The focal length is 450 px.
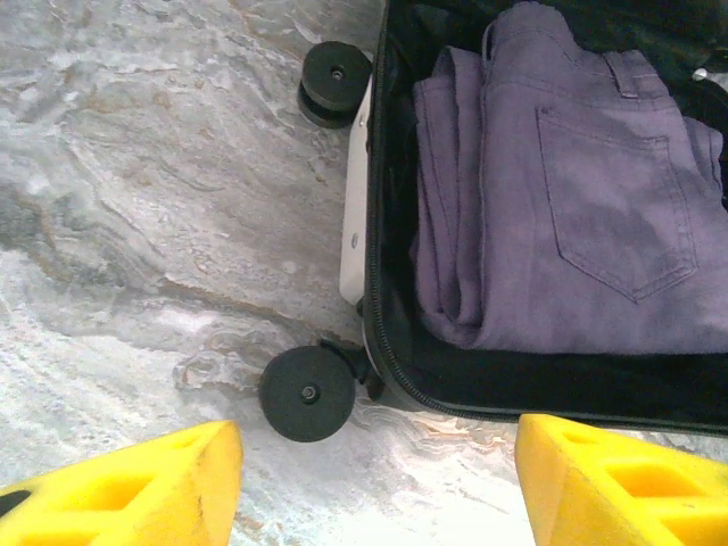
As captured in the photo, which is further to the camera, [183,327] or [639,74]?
[639,74]

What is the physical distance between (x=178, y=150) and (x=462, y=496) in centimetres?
33.4

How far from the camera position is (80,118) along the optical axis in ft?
1.06

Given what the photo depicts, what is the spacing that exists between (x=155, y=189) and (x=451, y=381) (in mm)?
247

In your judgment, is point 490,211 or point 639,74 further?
point 639,74

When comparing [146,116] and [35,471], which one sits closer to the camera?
[35,471]

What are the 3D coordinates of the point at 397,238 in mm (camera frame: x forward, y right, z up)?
(302, 19, 24)

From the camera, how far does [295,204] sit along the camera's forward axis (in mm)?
356

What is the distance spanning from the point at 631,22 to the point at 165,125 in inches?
15.76

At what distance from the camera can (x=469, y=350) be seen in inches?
11.41

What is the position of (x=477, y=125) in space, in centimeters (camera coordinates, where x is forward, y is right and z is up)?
(32.2, 7.8, 10.7)

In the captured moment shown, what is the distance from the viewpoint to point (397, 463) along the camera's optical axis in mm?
315

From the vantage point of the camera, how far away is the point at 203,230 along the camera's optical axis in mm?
325

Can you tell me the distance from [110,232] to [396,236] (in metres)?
0.20

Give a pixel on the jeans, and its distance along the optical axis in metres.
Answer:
[592, 193], 0.320 metres

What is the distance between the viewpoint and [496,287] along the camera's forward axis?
0.887ft

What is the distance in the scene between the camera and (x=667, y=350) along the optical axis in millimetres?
314

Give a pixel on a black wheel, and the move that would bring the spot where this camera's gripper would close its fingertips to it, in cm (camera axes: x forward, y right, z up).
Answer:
(307, 393), offset (18.2, -3.9, -3.9)

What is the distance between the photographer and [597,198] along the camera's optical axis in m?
0.32
